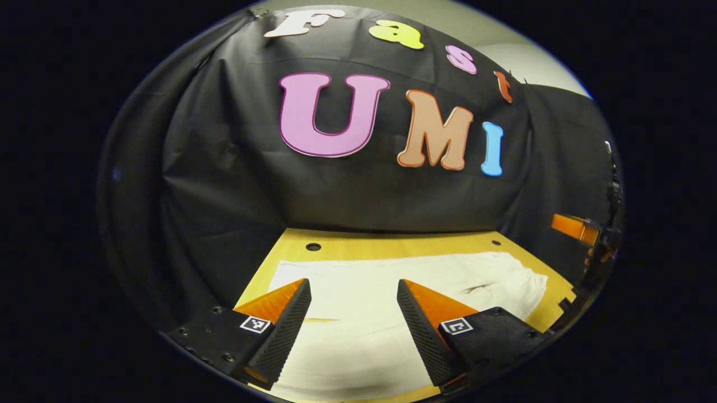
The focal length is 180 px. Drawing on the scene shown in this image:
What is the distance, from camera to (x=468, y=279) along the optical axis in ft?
1.273

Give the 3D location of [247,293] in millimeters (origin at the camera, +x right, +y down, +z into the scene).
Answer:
(-243, 219, 292)

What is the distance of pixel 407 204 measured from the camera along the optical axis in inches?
23.56

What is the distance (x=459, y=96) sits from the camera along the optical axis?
44.9cm

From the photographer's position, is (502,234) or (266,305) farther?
(502,234)

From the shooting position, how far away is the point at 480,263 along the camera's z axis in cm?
45.2

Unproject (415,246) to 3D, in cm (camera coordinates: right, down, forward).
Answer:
(20.1, 16.7, 59.3)

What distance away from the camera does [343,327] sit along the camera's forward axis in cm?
26.4

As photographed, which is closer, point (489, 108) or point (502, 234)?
point (489, 108)

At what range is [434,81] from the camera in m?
0.428

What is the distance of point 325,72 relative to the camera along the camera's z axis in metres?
0.397

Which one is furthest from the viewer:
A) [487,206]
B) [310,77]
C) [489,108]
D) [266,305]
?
[487,206]

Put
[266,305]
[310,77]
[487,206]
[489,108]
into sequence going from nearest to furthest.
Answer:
1. [266,305]
2. [310,77]
3. [489,108]
4. [487,206]

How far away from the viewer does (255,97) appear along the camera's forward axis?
0.404 m

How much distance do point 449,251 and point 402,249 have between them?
6.89 inches

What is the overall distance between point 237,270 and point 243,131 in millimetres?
613

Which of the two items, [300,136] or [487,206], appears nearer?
[300,136]

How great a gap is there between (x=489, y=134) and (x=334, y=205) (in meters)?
0.693

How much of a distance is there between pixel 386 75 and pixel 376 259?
650 mm

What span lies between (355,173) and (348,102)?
0.828 feet

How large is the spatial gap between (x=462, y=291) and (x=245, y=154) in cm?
77.6

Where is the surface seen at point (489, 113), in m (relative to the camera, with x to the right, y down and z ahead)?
(0.535, -0.420, 0.489)

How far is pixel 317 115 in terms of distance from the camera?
453 millimetres
